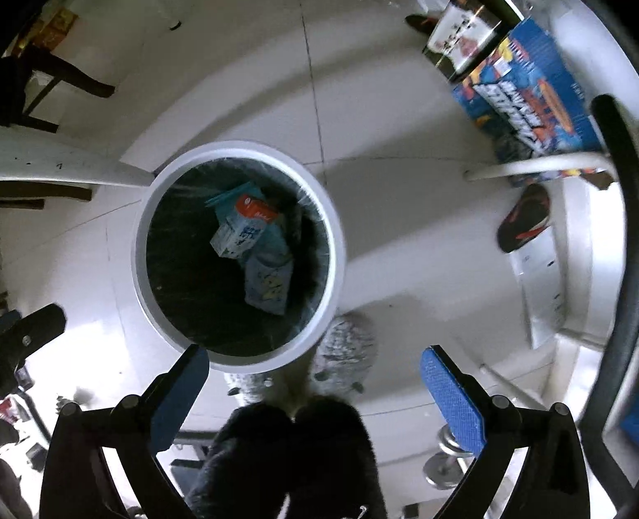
Operator: camera to the light blue snack bag @ (269, 285) longer than camera to the red-and-black slipper @ (523, 219)?
(1) Yes (2) No
Robot: 2
Operator: Would you say point (139, 431) lies more than 0.02 meters from where the camera is?
(1) No (2) Yes
Robot: 2
Operator: Depth of point (440, 216) from the viewer?
(1) 0.778 meters (2) 0.482 meters
Robot: 2
Operator: Where along the depth axis is the blue-and-red milk carton @ (240, 231), counting from the camera?
(1) 0.320 meters (2) 0.209 meters (3) 0.490 meters (4) 0.750 meters
Robot: 1
